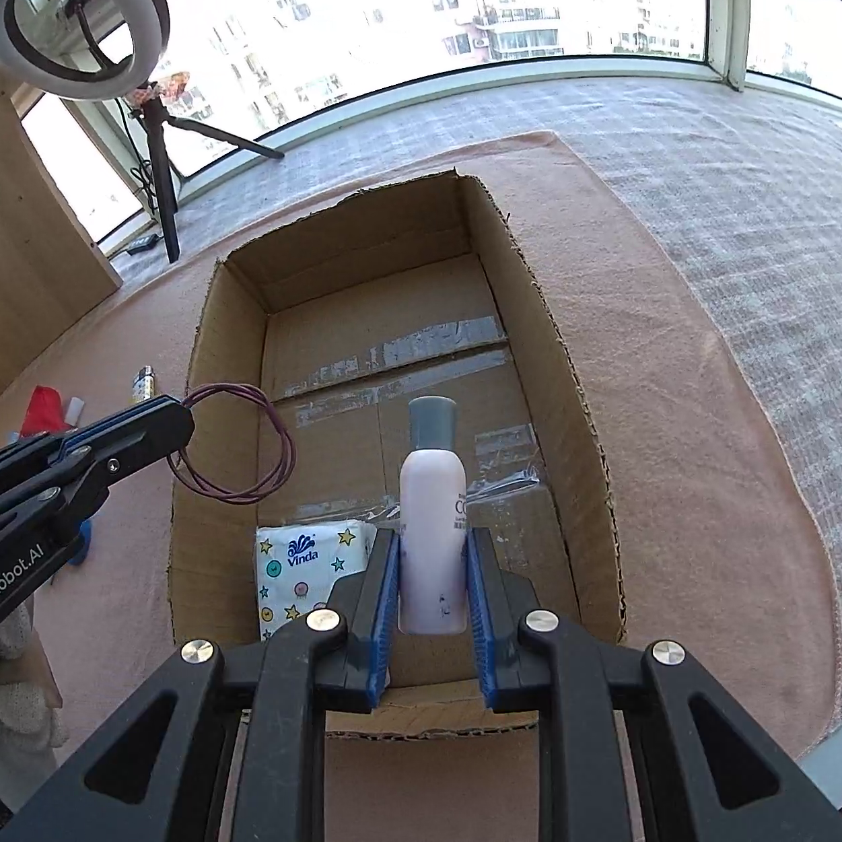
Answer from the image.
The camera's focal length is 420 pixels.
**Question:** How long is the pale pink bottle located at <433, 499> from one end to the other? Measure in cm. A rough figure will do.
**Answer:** Around 7 centimeters

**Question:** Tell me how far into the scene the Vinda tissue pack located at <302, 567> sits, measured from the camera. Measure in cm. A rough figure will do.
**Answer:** Around 16 centimeters

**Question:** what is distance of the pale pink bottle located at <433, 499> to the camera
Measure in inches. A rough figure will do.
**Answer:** Around 5 inches

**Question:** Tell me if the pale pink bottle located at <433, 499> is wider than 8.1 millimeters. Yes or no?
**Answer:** Yes

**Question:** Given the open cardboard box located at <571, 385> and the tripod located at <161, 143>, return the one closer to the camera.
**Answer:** The open cardboard box

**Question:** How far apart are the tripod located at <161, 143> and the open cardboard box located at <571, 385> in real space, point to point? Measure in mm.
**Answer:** Around 484 millimeters

